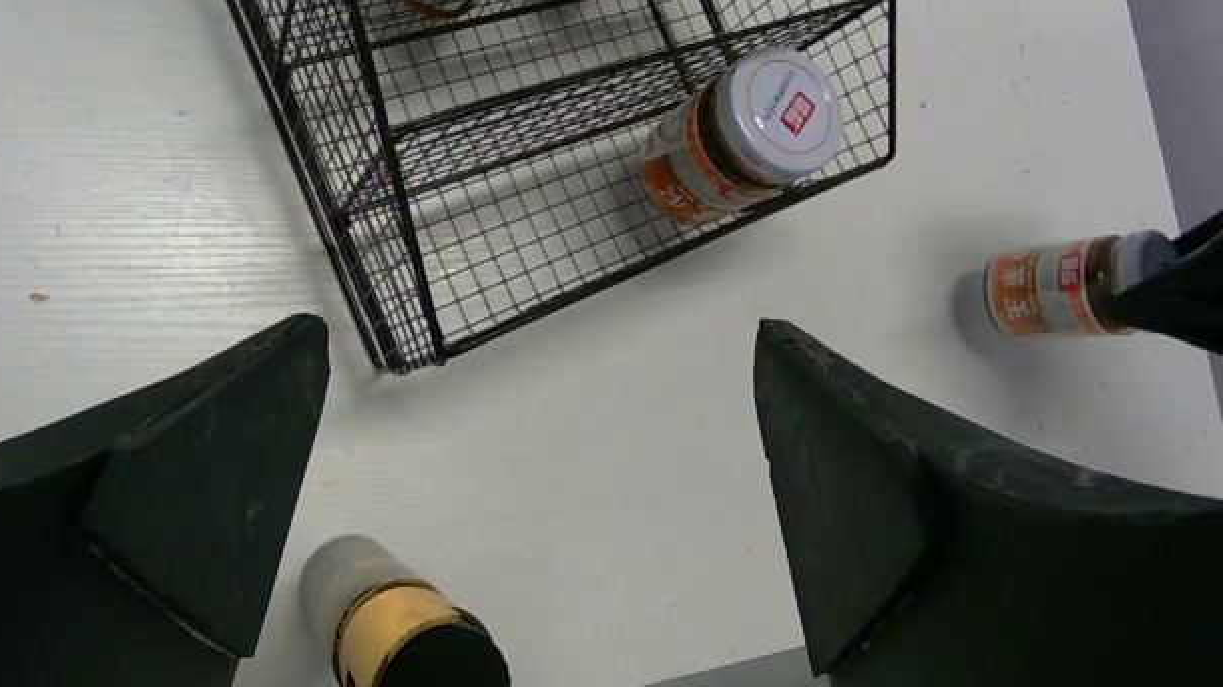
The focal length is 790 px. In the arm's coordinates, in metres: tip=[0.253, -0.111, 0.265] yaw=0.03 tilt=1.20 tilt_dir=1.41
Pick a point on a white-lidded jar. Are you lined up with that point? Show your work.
White-lidded jar: pixel (742, 133)
Going straight down, the gripper lands at: (322, 410)
Error right in the image ≈ 0.146 m
Error up in the image ≈ 0.115 m
Image right, in the arm's axes = (cos(yaw), sin(yaw)) = (cos(0.03), sin(0.03)) = (1.000, 0.030)
Image up, in the arm's axes = (-sin(yaw), cos(yaw)) = (-0.030, 1.000)
Move = error right · image right + error up · image up = 0.146 · (1.000, 0.030) + 0.115 · (-0.030, 1.000) = (0.143, 0.119) m
Target = tip + move = (0.253, -0.111) + (0.143, 0.119) = (0.396, 0.008) m
Distance to move = √(0.143² + 0.119²) = 0.186 m
Lined up (within 0.02 m)? 0.186 ≥ 0.02, so no
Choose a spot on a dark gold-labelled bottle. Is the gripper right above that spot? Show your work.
Dark gold-labelled bottle: pixel (404, 663)
Going straight down, the gripper lands at: (322, 410)
Error right in the image ≈ 0.001 m
Error up in the image ≈ -0.075 m
Image right, in the arm's axes = (cos(yaw), sin(yaw)) = (cos(0.03), sin(0.03)) = (1.000, 0.030)
Image up, in the arm's axes = (-sin(yaw), cos(yaw)) = (-0.030, 1.000)
Move = error right · image right + error up · image up = 0.001 · (1.000, 0.030) + (-0.075) · (-0.030, 1.000) = (0.003, -0.075) m
Target = tip + move = (0.253, -0.111) + (0.003, -0.075) = (0.256, -0.186) m
Distance to move = √(0.003² + (-0.075)²) = 0.075 m
Lined up (within 0.02 m)? 0.075 ≥ 0.02, so no
